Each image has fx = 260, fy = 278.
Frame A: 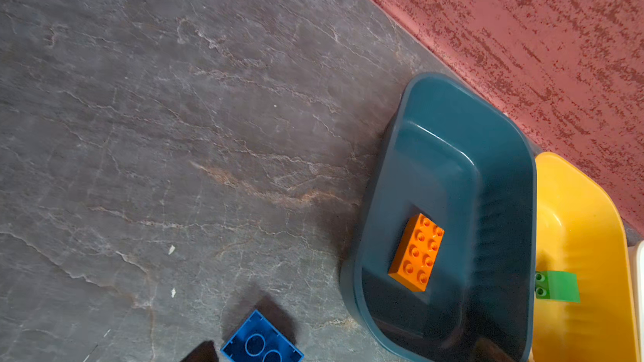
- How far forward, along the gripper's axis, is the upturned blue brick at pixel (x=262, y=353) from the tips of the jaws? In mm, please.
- 60 mm
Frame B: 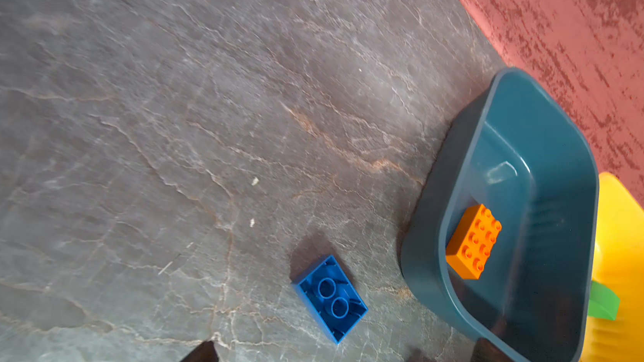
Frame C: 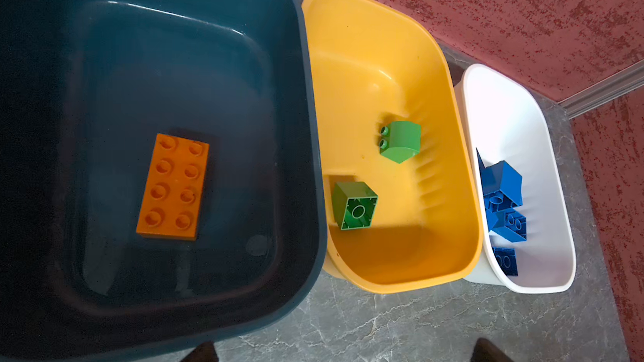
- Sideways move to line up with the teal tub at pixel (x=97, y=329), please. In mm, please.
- Left 133 mm
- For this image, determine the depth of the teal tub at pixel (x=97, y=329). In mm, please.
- 141 mm
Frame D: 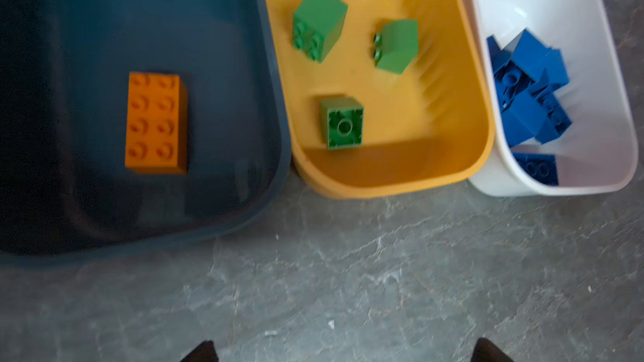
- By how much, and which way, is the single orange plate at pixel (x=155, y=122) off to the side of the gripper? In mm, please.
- Left 129 mm
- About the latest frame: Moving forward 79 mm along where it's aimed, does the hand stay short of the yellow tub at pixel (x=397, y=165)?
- Yes
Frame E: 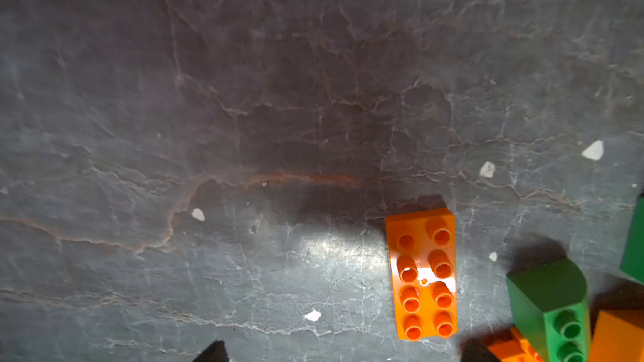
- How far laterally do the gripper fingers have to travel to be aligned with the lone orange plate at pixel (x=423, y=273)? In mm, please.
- Right 40 mm
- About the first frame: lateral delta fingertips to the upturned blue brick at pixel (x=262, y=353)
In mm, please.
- Left 56 mm
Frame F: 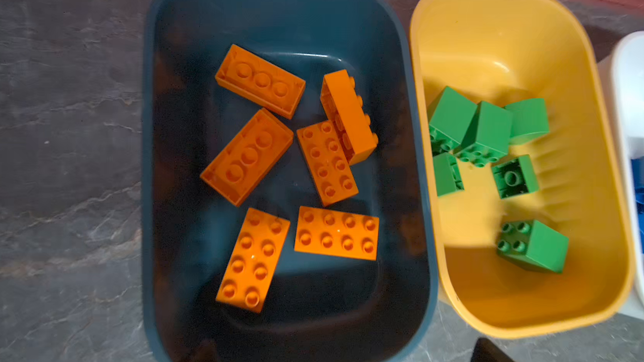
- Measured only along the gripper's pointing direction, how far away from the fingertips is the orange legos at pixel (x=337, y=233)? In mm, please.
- 110 mm
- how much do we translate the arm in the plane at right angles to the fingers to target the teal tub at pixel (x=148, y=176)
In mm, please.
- Left 103 mm / up 38 mm
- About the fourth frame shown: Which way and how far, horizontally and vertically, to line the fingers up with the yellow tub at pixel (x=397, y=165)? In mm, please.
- Right 53 mm / up 9 mm
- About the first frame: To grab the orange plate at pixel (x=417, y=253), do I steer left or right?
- Right
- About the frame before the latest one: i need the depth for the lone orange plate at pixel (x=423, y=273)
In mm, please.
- 129 mm
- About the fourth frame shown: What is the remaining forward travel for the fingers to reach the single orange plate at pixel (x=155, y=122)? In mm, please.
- 127 mm
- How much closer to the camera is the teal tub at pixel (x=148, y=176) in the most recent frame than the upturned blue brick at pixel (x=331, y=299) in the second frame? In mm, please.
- 45 mm
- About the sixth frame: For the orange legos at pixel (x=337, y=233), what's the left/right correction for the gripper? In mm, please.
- Left 3 mm
